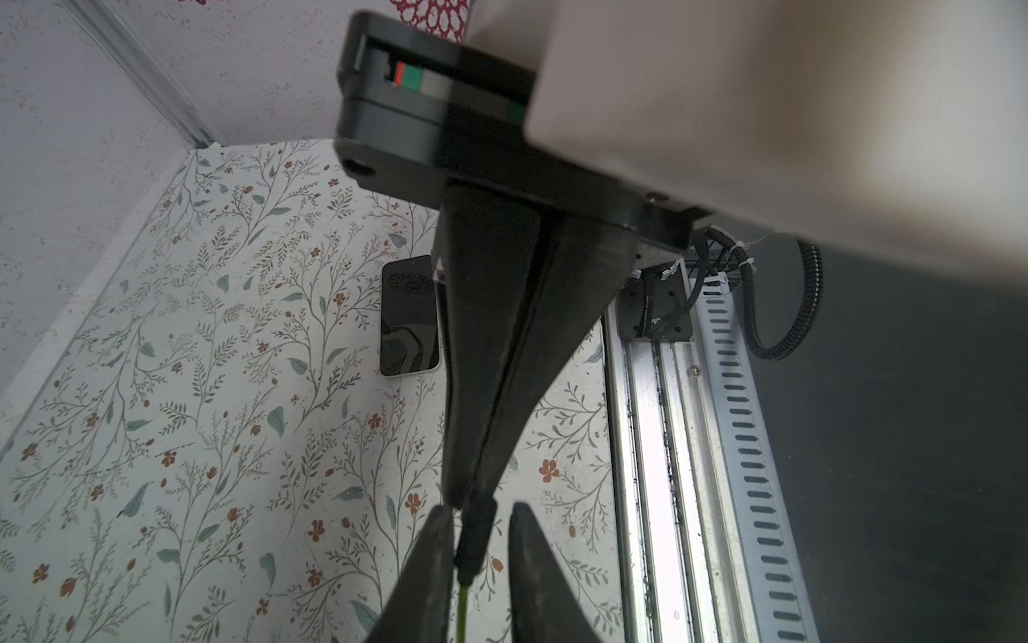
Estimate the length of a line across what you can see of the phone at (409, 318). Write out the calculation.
True span ~ 13.9 cm
Edges: (409, 259), (409, 373)
Span in pixels = 373 - 259 = 114 px
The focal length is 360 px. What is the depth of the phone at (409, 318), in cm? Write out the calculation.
Distance = focal length * true span / span in pixels = 360 * 13.9 / 114 = 43.9 cm
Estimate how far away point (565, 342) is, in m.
0.09
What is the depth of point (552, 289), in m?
0.08
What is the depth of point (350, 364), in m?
0.41
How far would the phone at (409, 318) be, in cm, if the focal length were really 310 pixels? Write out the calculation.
Distance = focal length * true span / span in pixels = 310 * 13.9 / 114 = 37.8 cm
